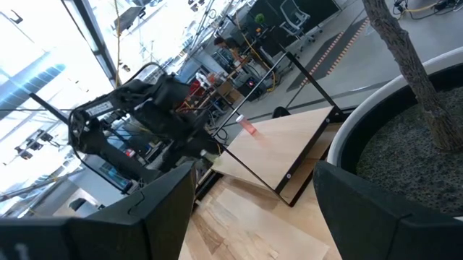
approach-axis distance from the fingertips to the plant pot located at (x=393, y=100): 8.3 cm
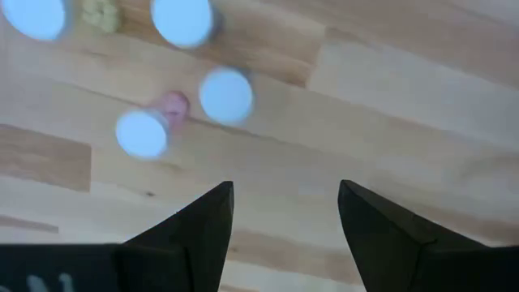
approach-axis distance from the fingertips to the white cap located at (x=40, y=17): 2.9 cm
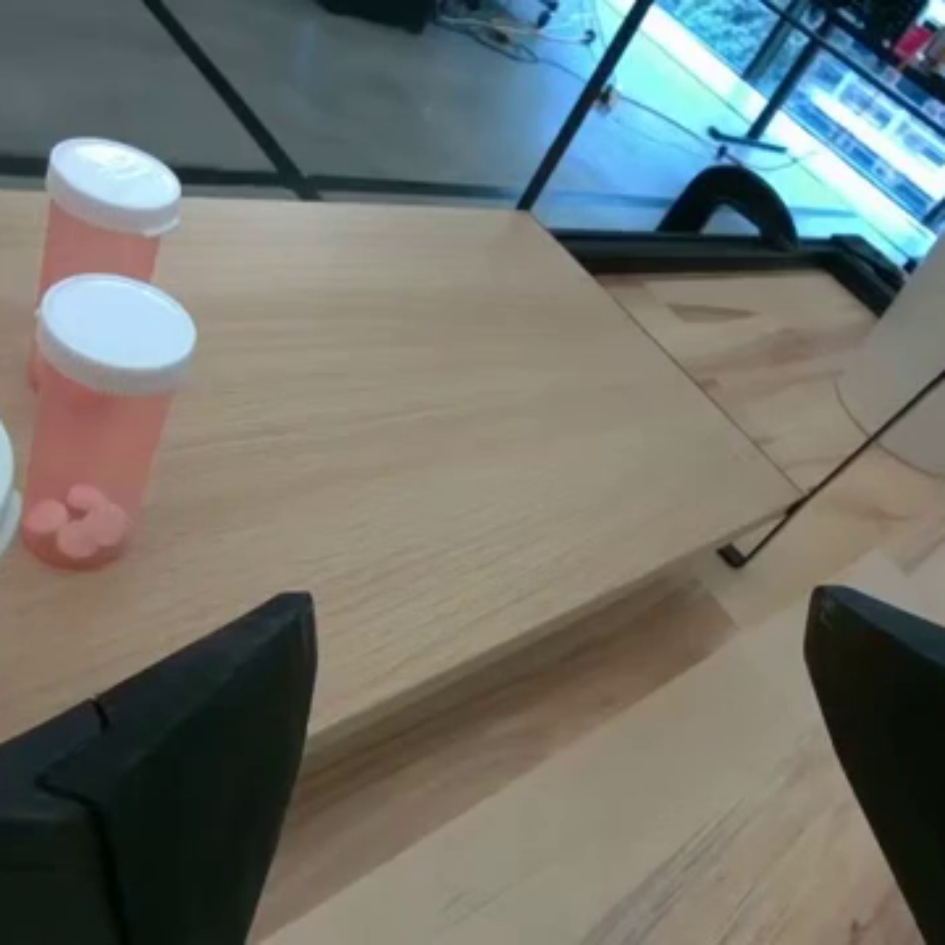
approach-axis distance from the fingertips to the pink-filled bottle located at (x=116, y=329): 5.2 cm
